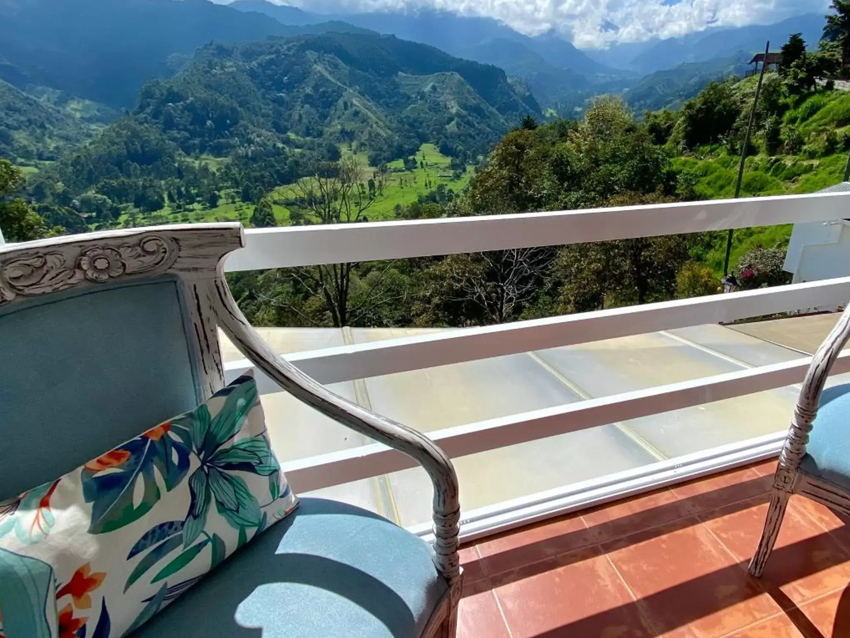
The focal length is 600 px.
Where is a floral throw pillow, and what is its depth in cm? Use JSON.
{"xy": [94, 550], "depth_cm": 77.4}
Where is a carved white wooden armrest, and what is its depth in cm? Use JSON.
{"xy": [356, 422], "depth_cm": 99.2}
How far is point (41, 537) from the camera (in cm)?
74.5
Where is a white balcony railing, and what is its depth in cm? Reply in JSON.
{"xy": [557, 334], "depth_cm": 139.2}
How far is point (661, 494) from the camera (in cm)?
162.8
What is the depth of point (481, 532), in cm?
148.3
